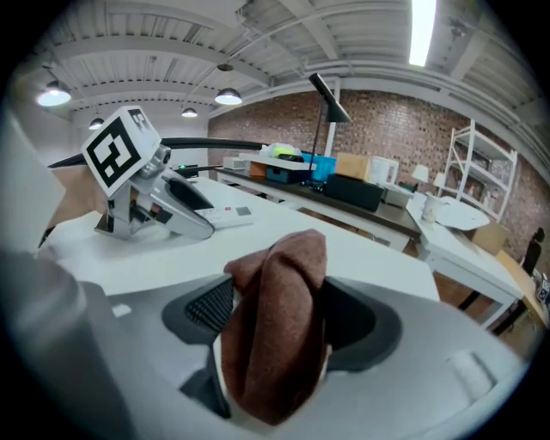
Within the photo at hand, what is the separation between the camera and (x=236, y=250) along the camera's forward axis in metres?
0.16

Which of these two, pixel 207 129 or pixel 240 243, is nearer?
pixel 240 243

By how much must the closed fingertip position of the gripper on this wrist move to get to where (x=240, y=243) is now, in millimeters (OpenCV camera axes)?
(-44, -12, 70)

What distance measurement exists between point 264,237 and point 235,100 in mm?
3021

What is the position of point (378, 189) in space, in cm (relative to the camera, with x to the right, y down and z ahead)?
(33.3, -8.2, 35.5)

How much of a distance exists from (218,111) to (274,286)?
21.102ft

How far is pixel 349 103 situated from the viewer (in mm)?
1780

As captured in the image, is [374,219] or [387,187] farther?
[387,187]

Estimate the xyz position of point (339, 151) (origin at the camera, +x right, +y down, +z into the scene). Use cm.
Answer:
(121.2, -122.0, 222.6)

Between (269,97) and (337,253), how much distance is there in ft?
13.43

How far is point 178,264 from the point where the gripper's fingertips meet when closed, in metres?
0.11

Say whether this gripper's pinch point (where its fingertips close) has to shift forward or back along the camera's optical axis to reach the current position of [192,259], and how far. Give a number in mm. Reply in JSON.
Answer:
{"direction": "forward", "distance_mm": 30}

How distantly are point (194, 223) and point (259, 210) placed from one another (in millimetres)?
145

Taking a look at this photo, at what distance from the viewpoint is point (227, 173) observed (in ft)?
2.73

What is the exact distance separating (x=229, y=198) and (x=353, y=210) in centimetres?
38.9

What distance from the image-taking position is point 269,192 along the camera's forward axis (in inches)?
25.34

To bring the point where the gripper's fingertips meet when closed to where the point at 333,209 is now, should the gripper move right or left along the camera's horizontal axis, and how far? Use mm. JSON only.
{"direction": "right", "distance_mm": 219}

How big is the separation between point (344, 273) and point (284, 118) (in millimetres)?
3549

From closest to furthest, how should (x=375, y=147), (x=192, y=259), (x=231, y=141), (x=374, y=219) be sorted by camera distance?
(x=192, y=259) → (x=374, y=219) → (x=231, y=141) → (x=375, y=147)

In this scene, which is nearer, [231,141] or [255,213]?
[255,213]

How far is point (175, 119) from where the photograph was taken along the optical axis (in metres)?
3.75

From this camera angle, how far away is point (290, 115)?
2.60 meters

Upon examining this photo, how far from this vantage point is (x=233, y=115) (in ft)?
12.55

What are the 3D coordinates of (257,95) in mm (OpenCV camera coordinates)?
(-543, -3405, 2921)

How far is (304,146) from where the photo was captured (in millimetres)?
2651

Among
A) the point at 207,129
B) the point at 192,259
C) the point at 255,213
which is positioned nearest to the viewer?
the point at 192,259

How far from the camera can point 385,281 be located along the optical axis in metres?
0.13
